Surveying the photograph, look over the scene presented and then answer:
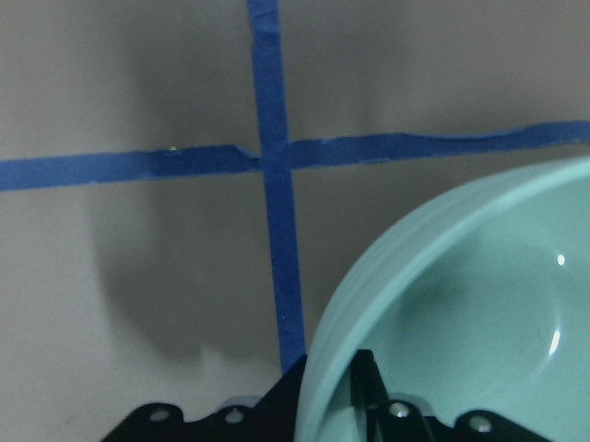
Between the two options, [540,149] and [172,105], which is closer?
[172,105]

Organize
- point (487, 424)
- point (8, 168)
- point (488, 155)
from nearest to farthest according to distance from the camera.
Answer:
1. point (487, 424)
2. point (8, 168)
3. point (488, 155)

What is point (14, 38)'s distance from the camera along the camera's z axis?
5.20 inches

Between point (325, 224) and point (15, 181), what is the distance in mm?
105

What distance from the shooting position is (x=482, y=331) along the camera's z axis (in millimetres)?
159

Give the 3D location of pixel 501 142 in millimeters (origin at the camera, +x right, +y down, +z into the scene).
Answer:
(76, -30, 160)

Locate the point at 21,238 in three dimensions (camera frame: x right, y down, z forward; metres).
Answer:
(-0.093, 0.005, 0.143)

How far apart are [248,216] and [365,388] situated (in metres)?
0.068

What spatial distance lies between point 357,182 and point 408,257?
0.037 meters

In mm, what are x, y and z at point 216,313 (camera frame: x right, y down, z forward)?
(-30, 33, 157)

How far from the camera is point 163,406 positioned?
111 mm

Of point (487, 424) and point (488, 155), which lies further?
point (488, 155)

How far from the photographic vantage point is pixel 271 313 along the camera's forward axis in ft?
0.522

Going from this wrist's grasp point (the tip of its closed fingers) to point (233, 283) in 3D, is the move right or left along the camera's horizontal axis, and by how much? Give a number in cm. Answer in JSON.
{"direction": "left", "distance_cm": 3.6}

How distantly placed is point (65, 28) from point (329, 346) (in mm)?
129

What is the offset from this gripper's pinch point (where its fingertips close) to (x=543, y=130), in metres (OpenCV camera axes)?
(0.080, -0.092, 0.001)

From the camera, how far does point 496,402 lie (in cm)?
16.1

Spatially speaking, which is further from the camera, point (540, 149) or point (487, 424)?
point (540, 149)

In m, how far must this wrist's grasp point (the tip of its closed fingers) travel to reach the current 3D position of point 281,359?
0.019

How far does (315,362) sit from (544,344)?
0.302 feet

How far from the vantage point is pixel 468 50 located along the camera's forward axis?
0.499 ft

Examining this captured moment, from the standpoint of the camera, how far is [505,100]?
0.157 metres

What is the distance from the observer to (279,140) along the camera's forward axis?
14.9 cm

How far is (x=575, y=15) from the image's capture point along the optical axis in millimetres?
155

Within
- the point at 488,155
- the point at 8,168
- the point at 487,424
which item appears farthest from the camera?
the point at 488,155
